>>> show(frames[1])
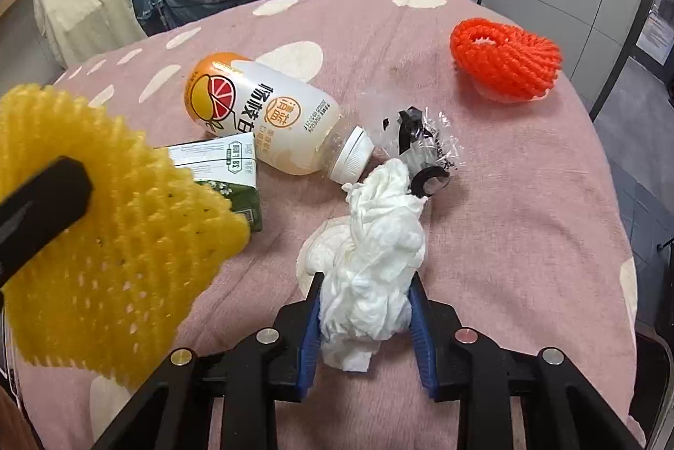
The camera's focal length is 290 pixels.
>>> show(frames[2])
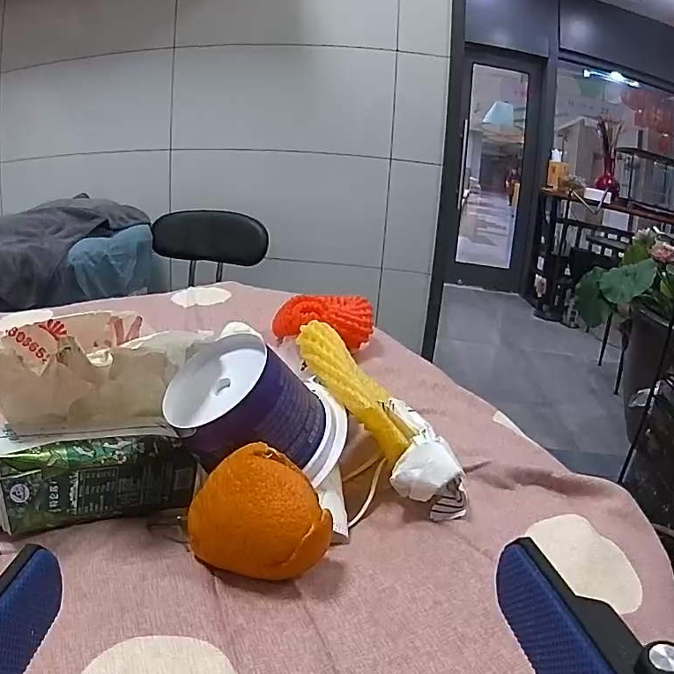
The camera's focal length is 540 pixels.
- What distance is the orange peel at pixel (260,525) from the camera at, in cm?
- 21.4 centimetres
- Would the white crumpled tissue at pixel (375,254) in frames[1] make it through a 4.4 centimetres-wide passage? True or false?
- true
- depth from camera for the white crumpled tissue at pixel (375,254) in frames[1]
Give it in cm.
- 9.7 centimetres
